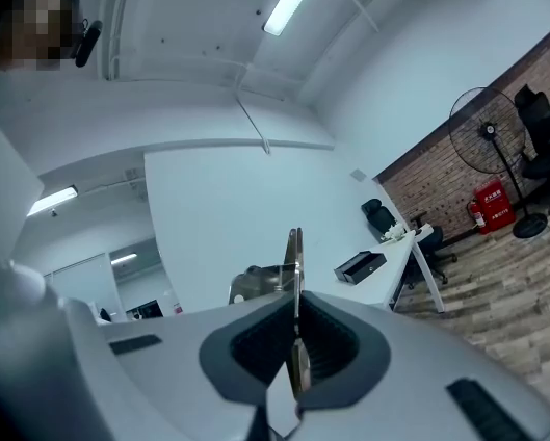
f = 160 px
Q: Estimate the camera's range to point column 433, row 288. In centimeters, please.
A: That's 79.0 cm.
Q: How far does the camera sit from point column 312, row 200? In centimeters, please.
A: Maybe 147.1 cm.
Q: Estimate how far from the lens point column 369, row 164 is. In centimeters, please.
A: It's 196.7 cm away.
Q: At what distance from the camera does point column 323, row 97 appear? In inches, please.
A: Point column 323, row 97 sits about 86.1 in away.
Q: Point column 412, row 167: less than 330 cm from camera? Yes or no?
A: yes
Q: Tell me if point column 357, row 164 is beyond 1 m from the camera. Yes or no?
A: yes
